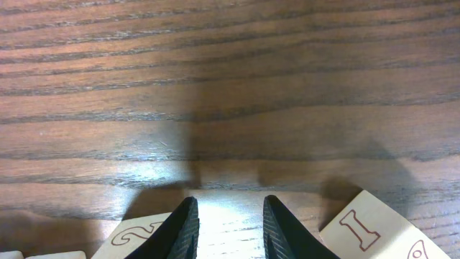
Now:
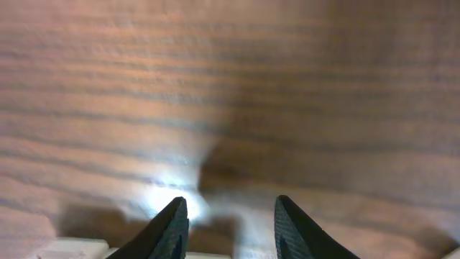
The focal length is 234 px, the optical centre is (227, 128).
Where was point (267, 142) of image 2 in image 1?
[157, 121]
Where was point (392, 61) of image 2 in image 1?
[268, 15]
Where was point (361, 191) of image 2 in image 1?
[261, 155]
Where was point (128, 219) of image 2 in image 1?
[33, 223]
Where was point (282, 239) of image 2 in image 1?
on the gripper
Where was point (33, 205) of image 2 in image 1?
out of view
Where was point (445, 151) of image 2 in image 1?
[335, 101]
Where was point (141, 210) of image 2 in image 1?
[45, 211]
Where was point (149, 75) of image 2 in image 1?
[18, 68]
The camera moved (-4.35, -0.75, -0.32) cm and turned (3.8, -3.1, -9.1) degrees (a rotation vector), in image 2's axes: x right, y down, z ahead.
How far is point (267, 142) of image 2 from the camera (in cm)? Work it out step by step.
In image 1: (157, 121)
Lens distortion: small
With the camera's turn undone = (157, 121) rotated by (-3.8, 3.1, 9.1) degrees = (171, 127)
Parallax in x = 171 − 267 = -96 px
Pixels from centre = 171 − 227 = -56 px
Depth = (focal length × move right − pixels from centre × move ahead) ÷ parallax = (234 × (-4.35) − (-56) × (-0.32)) ÷ (-96) = (-1017.9 − 17.92) ÷ (-96) = -1035.82 ÷ (-96) = 10.8 cm
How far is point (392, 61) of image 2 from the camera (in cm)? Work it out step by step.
In image 1: (268, 15)
Lens distortion: small
With the camera's turn undone = (268, 15) rotated by (-3.8, 3.1, 9.1) degrees = (296, 41)
Parallax in x = 296 − 392 = -96 px
Pixels from centre = 296 − 227 = 69 px
Depth = (focal length × move right − pixels from centre × move ahead) ÷ parallax = (234 × (-4.35) − 69 × (-0.32)) ÷ (-96) = (-1017.9 − (-22.08)) ÷ (-96) = -995.82 ÷ (-96) = 10.4 cm
